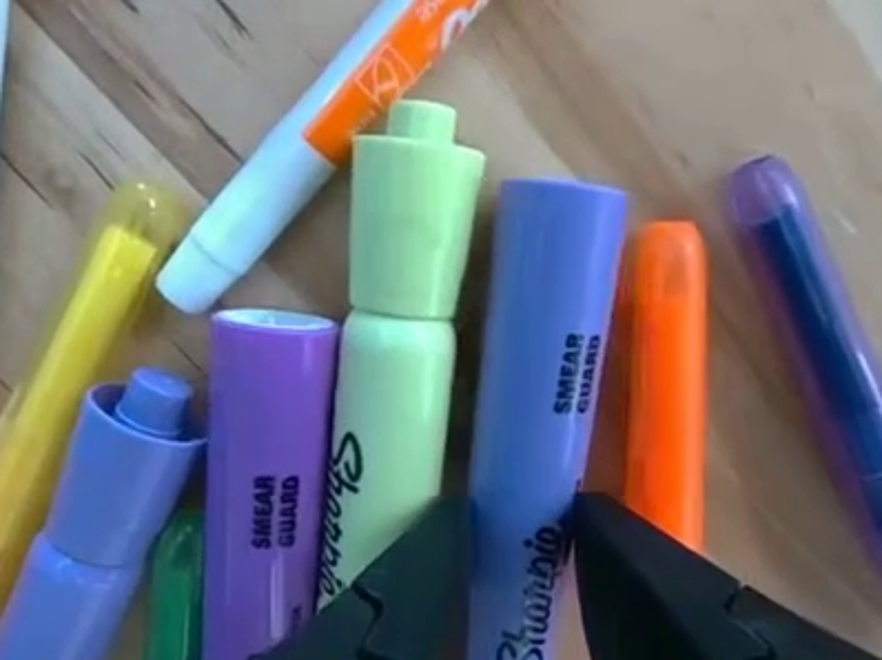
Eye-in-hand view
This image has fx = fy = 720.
If you reflected this image in a mirror held along its bottom edge, would the reflection show the purple highlighter near <563, 218> to the left or right of the lime highlighter near <415, 173>?
right
If the purple highlighter near <563, 218> and the lime highlighter near <415, 173> swapped places, which way would the lime highlighter near <415, 173> have to move across the image, left or right?
right
